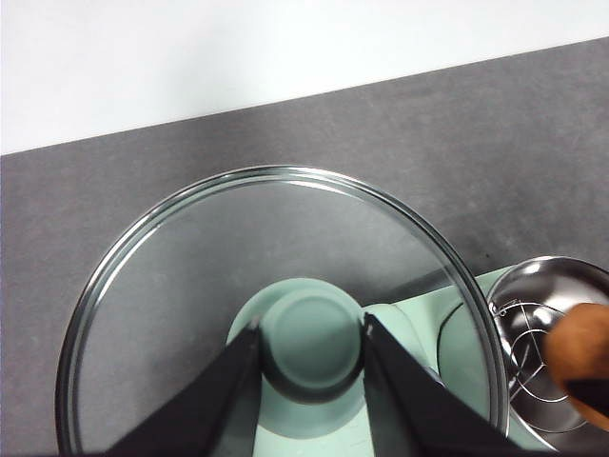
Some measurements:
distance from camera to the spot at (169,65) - 19 inches
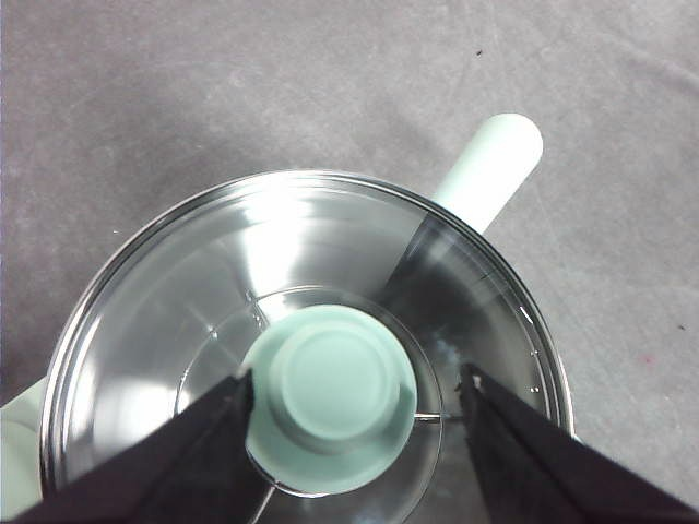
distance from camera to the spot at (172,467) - 3 inches
